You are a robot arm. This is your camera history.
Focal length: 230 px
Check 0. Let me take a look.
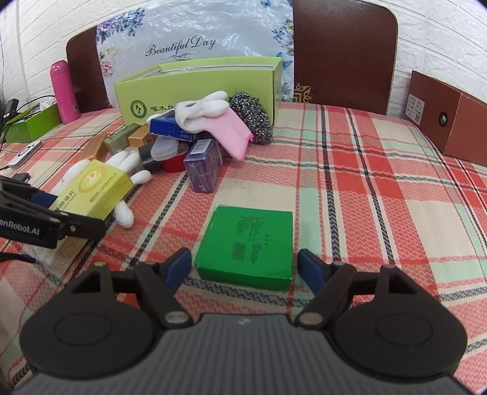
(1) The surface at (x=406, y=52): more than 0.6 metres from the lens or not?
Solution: No.
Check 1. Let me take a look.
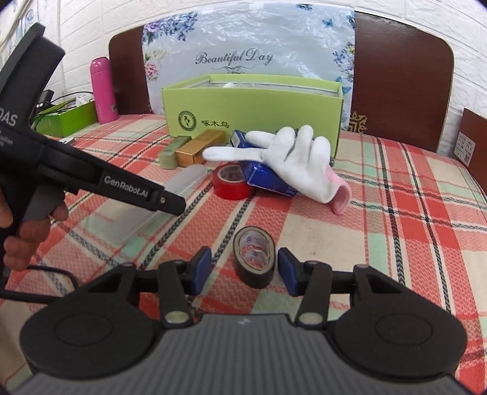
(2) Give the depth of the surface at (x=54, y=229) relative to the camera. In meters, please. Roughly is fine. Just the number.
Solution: 0.19
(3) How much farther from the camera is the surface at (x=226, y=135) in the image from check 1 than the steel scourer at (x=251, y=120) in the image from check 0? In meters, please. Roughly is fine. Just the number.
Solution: 0.06
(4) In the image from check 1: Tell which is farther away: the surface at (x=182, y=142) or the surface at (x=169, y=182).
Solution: surface at (x=182, y=142)
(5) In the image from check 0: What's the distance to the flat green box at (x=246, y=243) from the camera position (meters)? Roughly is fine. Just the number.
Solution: 0.14
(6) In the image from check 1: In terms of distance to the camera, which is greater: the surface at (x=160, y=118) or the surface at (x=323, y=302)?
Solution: surface at (x=160, y=118)
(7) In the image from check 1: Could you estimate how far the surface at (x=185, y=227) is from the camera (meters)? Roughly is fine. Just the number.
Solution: 0.20
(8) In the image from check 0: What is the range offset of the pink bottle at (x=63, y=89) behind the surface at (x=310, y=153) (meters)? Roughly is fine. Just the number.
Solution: 0.17
